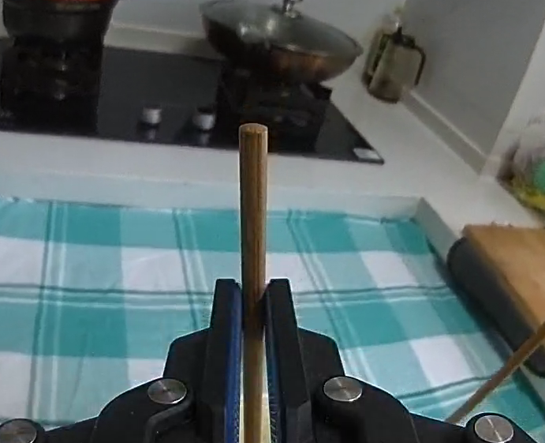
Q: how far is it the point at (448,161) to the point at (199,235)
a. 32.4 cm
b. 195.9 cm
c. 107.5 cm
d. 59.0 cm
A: d
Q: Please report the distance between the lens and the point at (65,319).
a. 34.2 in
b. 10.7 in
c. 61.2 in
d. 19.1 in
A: d
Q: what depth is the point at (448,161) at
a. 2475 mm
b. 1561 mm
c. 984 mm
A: c
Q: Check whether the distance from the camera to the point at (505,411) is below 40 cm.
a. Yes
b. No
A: b
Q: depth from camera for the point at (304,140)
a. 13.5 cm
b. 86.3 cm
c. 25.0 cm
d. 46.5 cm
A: b
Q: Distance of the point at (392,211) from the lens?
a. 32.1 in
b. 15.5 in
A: a
